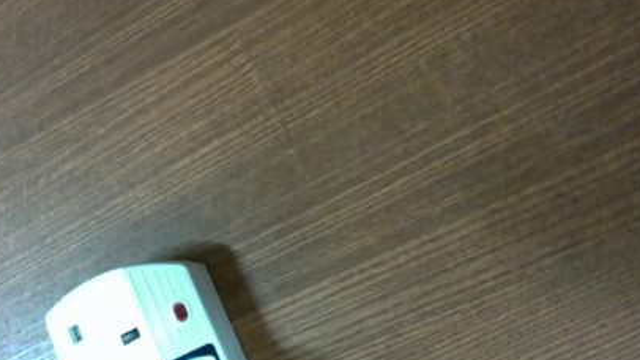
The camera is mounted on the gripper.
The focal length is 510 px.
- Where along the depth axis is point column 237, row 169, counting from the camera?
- About 22 cm.
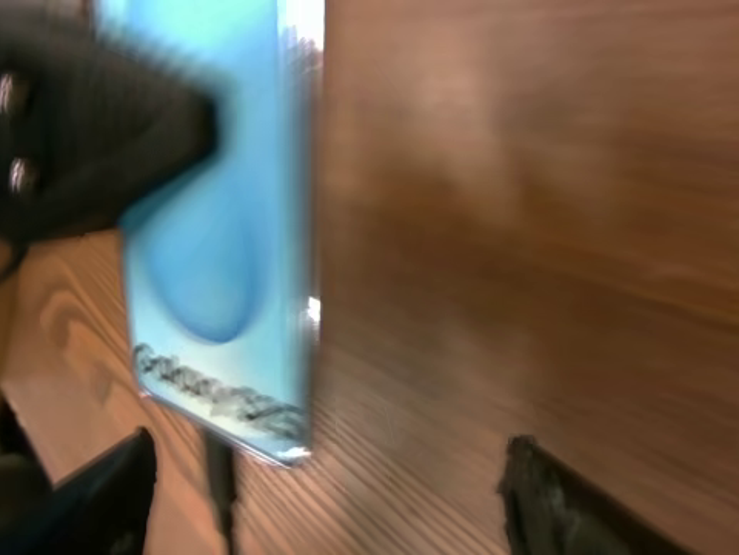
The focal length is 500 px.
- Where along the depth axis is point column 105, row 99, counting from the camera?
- About 11 cm.
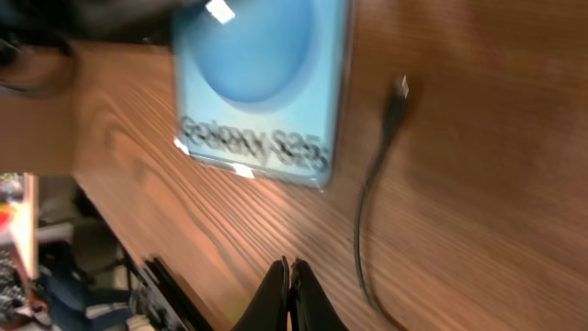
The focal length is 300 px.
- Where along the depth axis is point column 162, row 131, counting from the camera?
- About 41 cm.
